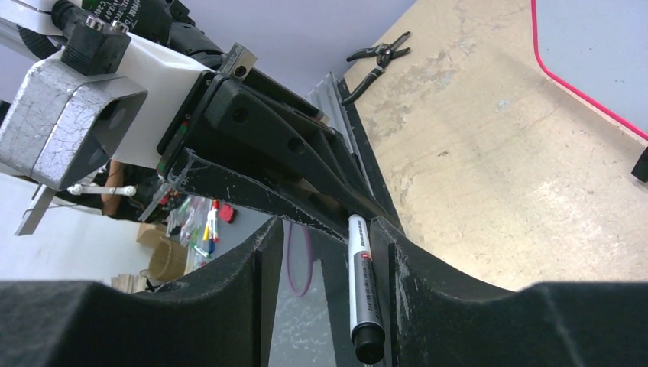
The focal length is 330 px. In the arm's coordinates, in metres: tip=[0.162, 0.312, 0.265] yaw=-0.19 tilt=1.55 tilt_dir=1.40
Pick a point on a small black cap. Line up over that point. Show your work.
Small black cap: pixel (370, 334)
Where the gripper would land: (531, 355)
Error right in the picture ≈ 0.032 m, after correcting for the viewing angle (in raw pixels, the point is left of the landing spot)
Error up in the picture ≈ -0.048 m, after correcting for the viewing angle (in raw pixels, the point is above the landing spot)
Picture right, in the arm's axes = (cos(yaw), sin(yaw)) = (cos(-0.19), sin(-0.19)) = (0.982, -0.189)
Picture up, in the arm's axes = (-sin(yaw), cos(yaw)) = (0.189, 0.982)
Move = error right × picture right + error up × picture up = 0.032 × (0.982, -0.189) + (-0.048) × (0.189, 0.982) = (0.022, -0.053) m
Goal = tip + move = (0.162, 0.312) + (0.022, -0.053) = (0.184, 0.259) m
Distance to move = √(0.022² + (-0.053)²) = 0.057 m
Lined up before moving (within 0.02 m)? 0.057 ≥ 0.02, so no
